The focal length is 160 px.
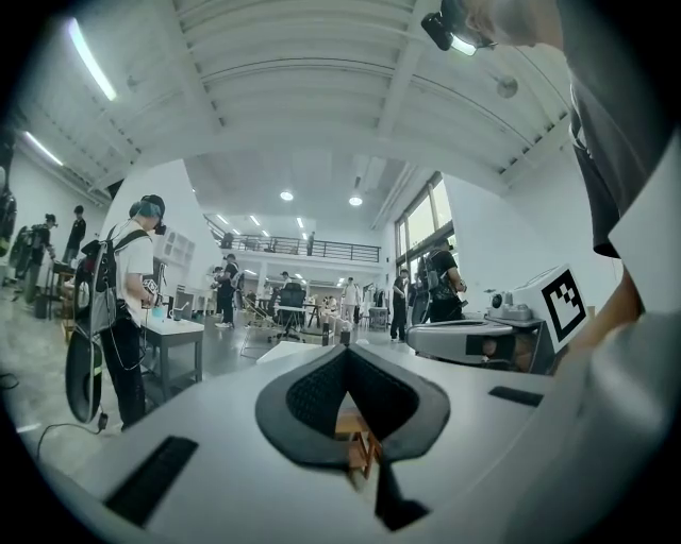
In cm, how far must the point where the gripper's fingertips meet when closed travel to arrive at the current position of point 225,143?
233.0

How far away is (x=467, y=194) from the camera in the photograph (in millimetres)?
2355

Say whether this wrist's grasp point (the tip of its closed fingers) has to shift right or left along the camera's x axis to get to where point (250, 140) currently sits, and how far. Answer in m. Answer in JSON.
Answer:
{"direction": "left", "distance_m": 1.012}

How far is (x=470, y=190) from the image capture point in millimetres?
2257

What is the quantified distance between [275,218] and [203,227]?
3.540 meters

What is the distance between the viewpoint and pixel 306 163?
4.779 metres

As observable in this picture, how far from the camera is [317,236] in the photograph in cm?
712.9

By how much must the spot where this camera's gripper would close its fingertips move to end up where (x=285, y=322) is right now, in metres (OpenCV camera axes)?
(-0.888, 0.735, 2.200)

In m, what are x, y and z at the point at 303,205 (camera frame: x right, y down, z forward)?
(-1.726, -2.844, 6.603)

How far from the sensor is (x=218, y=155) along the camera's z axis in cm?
420.1

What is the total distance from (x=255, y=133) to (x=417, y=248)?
462.8 cm

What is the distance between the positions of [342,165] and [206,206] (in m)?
6.941

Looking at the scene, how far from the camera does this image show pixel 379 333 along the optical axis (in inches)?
173.30

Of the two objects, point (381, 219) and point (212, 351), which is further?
point (381, 219)

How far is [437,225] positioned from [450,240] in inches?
27.69

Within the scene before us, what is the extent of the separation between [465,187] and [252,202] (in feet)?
25.383

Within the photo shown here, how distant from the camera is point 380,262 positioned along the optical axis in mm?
6635

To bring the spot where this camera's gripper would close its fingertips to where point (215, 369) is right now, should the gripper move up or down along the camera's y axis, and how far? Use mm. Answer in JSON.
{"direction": "down", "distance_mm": 933}

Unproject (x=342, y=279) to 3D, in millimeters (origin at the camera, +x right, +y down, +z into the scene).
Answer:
(-63, 391, 6848)

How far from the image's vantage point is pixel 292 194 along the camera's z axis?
233.95 inches

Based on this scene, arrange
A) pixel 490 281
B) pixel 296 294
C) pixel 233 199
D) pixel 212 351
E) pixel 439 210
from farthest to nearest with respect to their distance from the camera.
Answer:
pixel 233 199, pixel 439 210, pixel 296 294, pixel 490 281, pixel 212 351

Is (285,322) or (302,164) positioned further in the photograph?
(302,164)

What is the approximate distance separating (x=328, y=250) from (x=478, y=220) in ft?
18.219

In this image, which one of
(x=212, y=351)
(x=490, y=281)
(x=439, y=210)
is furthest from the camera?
(x=439, y=210)

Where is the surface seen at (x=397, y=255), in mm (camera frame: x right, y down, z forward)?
(2120, -606, 6147)

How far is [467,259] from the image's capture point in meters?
2.405

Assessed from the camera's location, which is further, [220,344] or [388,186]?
[388,186]
